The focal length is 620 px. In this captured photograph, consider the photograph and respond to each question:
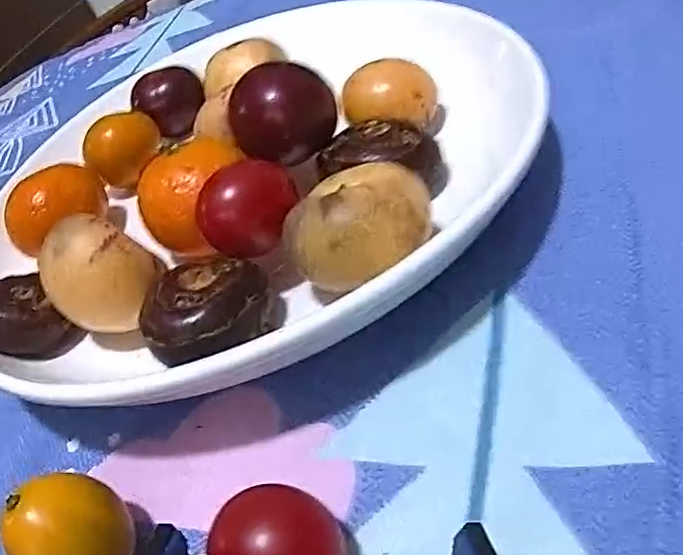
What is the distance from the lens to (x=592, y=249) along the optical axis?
0.187 metres

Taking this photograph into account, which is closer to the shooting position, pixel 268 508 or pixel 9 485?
pixel 268 508

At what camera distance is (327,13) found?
0.313m

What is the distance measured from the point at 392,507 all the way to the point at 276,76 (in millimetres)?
148

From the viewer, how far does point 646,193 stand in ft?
0.651

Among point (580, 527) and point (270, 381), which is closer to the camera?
point (580, 527)

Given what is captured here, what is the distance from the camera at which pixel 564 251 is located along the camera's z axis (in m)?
0.189

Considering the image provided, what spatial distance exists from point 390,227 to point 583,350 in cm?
6.3

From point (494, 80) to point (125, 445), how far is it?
192 millimetres

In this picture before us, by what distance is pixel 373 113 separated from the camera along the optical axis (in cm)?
23.3

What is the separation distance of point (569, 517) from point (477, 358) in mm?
54

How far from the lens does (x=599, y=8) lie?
12.14 inches

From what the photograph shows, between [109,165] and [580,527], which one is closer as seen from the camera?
[580,527]

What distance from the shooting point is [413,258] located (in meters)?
0.151

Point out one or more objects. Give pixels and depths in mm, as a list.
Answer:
- red tomato [276, 548]: 121 mm

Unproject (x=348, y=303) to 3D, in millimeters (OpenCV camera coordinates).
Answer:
(2, 6, 147)

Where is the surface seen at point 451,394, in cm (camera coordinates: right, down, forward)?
(3.0, 3.1, 16.5)

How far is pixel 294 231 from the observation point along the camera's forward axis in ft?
0.561
